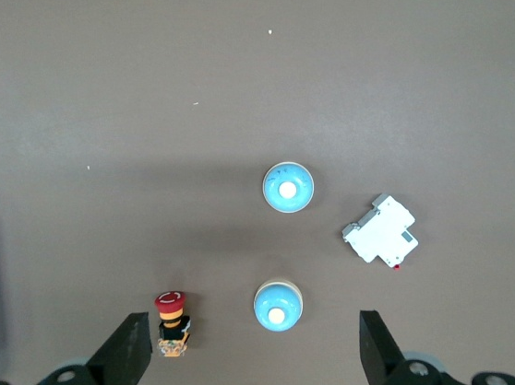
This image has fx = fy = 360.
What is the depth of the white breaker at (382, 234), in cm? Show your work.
Actual size ≈ 7.9 cm
Endpoints: (360, 257), (408, 210)
Apparent size = √((408 − 360)² + (257 − 210)²) = 67 px
Distance = focal length × actual size / apparent size = 360 × 7.9 / 67 = 42.4 cm
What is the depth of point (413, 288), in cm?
46.0
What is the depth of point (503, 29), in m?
0.422
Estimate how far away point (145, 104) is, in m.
0.457
